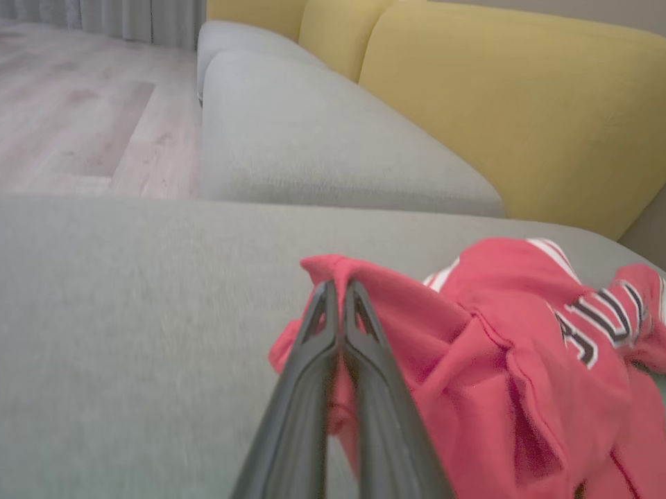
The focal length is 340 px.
Prompt: The point at (13,342) closer than the point at (537,111)? Answer yes or no.
Response: Yes

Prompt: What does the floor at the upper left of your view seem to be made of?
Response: The floor seems to be made of wood or wood-look planks.

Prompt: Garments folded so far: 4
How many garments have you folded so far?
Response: I have folded 4 garments so far.

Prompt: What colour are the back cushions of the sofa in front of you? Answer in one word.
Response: Yellow

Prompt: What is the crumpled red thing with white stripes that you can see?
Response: It is a piece of clothing that looks like a sports jersey.

Prompt: Could you estimate how far the garment at pixel (518,361) is from the camera?
Response: The depth is 126 millimeters.

Prompt: depth from camera for the point at (538,142)
Response: The camera is 679 millimeters from the point at (538,142).

